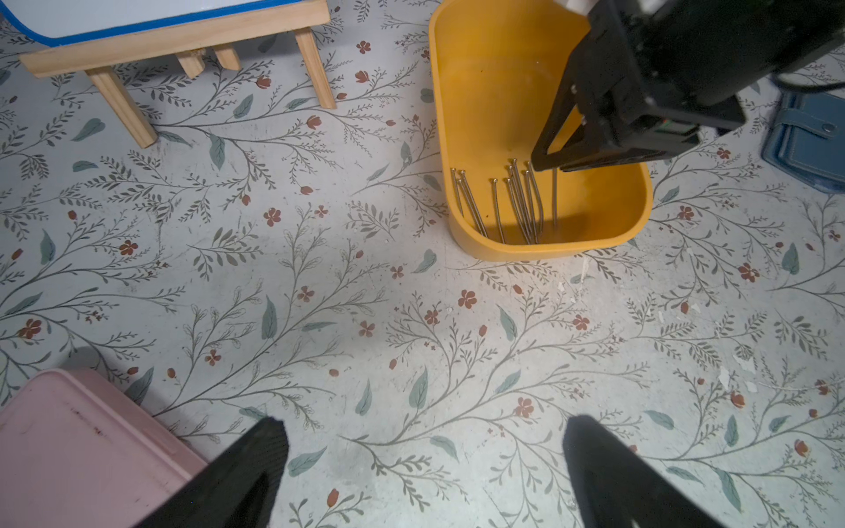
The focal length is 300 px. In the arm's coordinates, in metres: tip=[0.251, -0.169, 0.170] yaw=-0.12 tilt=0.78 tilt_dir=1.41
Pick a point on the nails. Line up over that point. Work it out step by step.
Nails: pixel (497, 208)
Where the gripper would land: (413, 391)
Gap right in the picture ≈ 0.080 m
Gap up in the picture ≈ 0.157 m
Picture right, in the arm's axes = (cos(yaw), sin(yaw)) = (cos(-0.12), sin(-0.12)) = (0.993, -0.120)
Picture up, in the arm's axes = (-sin(yaw), cos(yaw)) = (0.120, 0.993)
Move = gap right × picture right + gap up × picture up = 0.080 × (0.993, -0.120) + 0.157 × (0.120, 0.993) = (0.098, 0.146) m
New position = tip + move = (0.251, -0.169) + (0.098, 0.146) = (0.349, -0.023) m
Length of the move = √(0.098² + 0.146²) = 0.176 m
Lined up already (within 0.02 m)? 0.176 ≥ 0.02, so no
